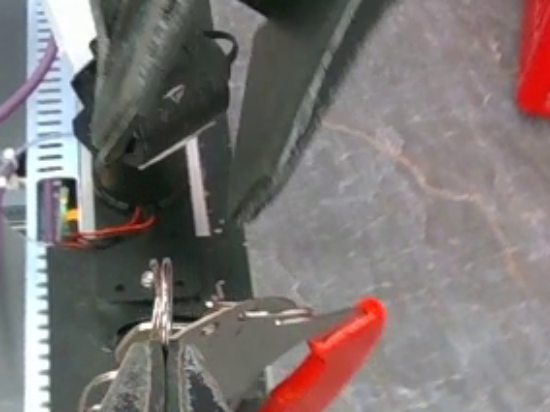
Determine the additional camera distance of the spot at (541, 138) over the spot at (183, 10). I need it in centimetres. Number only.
51.7
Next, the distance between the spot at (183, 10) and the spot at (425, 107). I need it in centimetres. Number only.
54.3
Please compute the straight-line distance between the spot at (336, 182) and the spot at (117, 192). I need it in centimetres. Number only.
16.3
